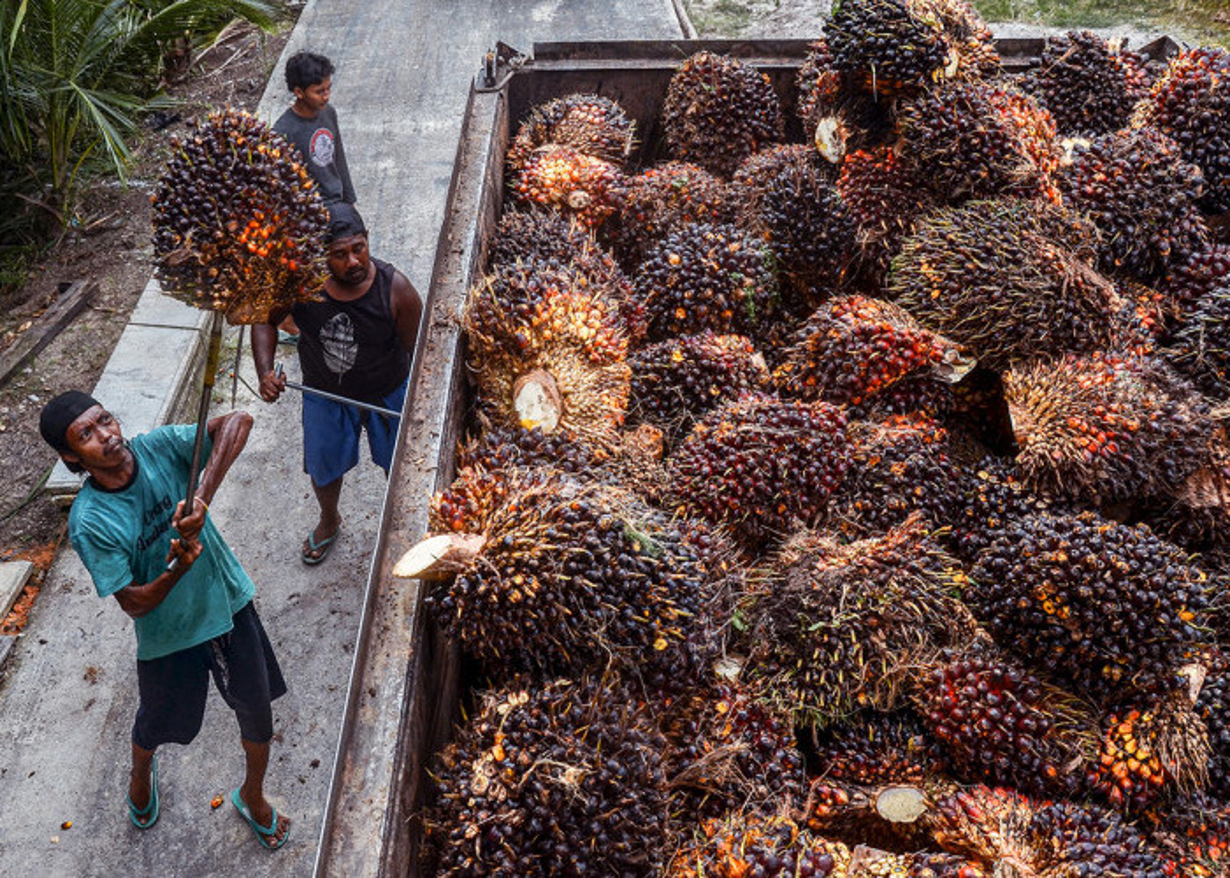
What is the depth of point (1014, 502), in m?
2.46
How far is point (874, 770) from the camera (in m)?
2.04
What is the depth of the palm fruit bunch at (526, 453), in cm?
237.1
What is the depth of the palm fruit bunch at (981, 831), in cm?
187.8
